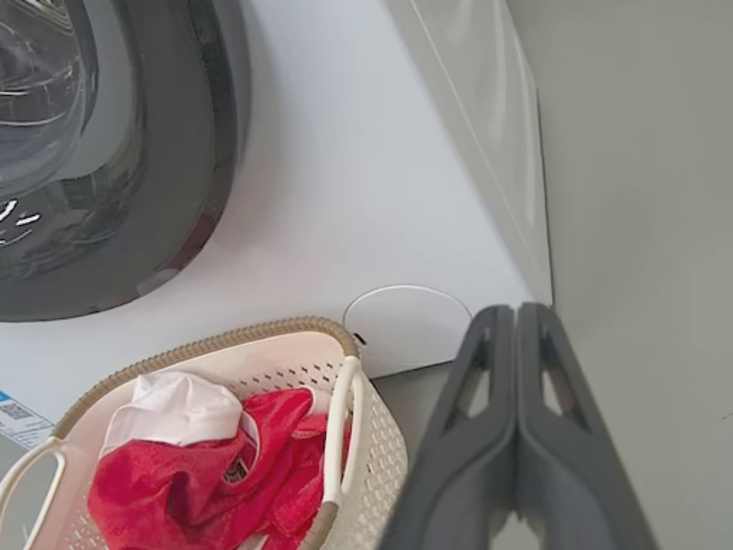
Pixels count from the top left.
(1) what is distance of the surface at (510, 282) to the camera
Solution: around 0.555 m
(2) Which object has the greater depth, the surface at (706, 289) or the surface at (110, 86)?
Solution: the surface at (706, 289)
(3) From the camera's viewpoint, is the surface at (57, 453) closer in than the surface at (461, 77)?
Solution: no
(4) what depth is the surface at (415, 284) at
Solution: around 0.570 m
(5) How far away does the surface at (151, 467) sit from the point where this was shot?
Solution: around 0.522 m
